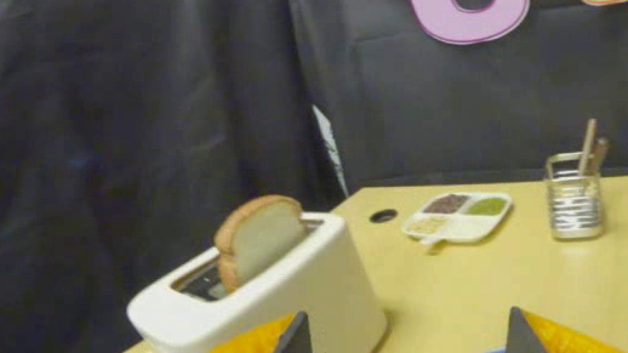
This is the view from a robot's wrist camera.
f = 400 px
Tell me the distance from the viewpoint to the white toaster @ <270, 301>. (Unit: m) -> Approximately 0.287 meters.
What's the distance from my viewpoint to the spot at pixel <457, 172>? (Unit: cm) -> Around 91.9 centimeters.
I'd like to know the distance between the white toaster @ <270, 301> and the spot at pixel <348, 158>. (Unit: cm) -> I'd say 78.3 centimeters.
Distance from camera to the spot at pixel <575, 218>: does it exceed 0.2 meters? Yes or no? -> Yes.
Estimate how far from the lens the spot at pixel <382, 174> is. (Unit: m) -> Depth: 1.037 meters.
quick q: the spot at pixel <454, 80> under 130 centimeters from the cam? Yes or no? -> Yes.
